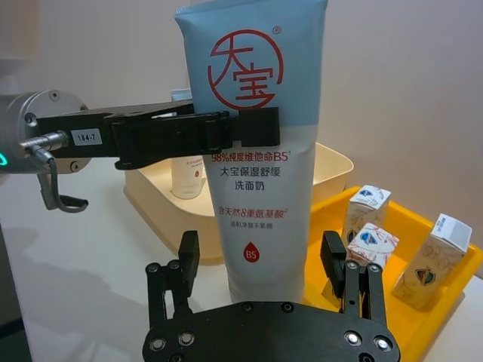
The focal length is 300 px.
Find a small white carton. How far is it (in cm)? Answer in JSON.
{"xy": [445, 246], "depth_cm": 30.2}
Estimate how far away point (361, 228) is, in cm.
35.1
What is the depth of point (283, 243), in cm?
16.5
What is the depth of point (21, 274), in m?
0.32
